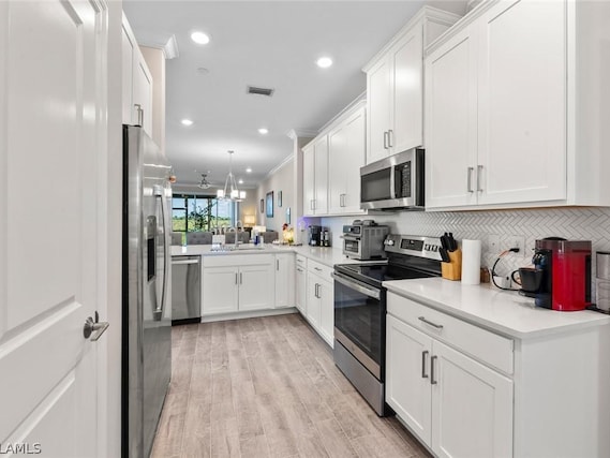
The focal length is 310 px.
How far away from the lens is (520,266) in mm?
1712

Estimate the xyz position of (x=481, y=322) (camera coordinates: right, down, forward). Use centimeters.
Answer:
(71, 38, 123)

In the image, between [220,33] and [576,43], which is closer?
[576,43]

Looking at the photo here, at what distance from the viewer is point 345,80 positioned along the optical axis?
3072 millimetres

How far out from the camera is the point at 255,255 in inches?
158

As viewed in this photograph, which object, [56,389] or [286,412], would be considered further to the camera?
[286,412]

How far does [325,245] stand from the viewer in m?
4.63

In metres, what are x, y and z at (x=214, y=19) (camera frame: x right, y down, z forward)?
(-0.63, -1.46, 2.16)

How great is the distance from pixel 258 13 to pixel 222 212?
421 inches

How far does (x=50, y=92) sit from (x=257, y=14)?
1702mm

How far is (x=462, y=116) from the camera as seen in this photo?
1.74 meters

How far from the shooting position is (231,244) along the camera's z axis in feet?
16.8

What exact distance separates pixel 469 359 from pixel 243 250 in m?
3.16

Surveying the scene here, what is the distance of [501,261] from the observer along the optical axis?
1.85m

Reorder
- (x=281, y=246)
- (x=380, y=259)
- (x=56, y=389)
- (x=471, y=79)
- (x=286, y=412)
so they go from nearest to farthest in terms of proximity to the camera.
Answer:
(x=56, y=389) < (x=471, y=79) < (x=286, y=412) < (x=380, y=259) < (x=281, y=246)

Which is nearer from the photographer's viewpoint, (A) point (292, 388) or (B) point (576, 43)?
(B) point (576, 43)

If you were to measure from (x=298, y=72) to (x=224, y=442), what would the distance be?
9.69 ft

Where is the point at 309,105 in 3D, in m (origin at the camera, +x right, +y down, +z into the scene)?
(0.05, -1.51, 3.77)

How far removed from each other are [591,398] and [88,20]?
237 centimetres

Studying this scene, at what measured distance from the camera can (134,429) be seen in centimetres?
142

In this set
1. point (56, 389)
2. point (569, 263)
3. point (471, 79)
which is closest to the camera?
point (56, 389)

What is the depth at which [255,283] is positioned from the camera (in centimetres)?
399

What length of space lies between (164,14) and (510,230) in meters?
2.62
